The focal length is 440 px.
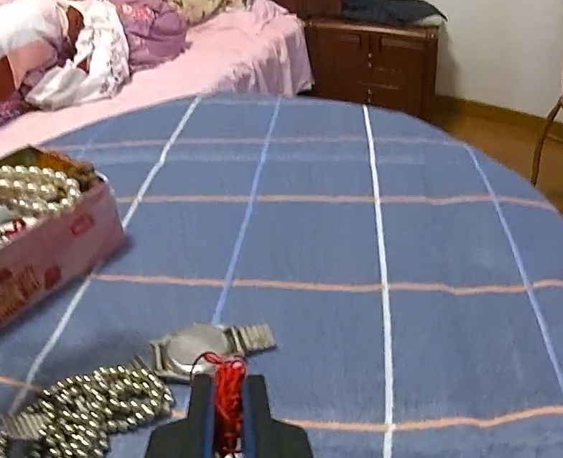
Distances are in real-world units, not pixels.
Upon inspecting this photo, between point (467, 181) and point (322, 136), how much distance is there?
0.450 feet

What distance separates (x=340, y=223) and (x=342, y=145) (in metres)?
0.111

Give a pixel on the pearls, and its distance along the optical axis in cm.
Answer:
(21, 180), 16.4 cm

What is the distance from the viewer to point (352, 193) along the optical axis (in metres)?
0.323

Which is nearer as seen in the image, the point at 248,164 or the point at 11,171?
the point at 11,171

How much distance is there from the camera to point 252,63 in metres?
1.287

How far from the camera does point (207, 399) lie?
101mm

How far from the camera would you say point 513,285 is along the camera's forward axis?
0.237 m

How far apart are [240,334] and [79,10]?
1293 mm

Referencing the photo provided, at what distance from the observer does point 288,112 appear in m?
0.441

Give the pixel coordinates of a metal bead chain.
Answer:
(83, 411)

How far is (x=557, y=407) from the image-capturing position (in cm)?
16.5

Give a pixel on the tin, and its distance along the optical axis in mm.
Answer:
(7, 290), 224 mm

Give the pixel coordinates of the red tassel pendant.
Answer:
(228,404)

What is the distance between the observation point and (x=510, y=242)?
0.876 ft

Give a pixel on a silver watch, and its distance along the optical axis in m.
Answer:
[207, 342], 0.211 m

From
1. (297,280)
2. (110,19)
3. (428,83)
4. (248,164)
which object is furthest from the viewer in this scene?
(428,83)

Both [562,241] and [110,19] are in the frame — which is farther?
[110,19]

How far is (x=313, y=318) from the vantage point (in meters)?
0.231

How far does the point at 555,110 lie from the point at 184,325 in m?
1.398

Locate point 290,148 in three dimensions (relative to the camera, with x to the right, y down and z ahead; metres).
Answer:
(0.009, -0.070, 0.382)

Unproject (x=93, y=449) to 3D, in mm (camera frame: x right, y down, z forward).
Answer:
(-81, 96, 163)
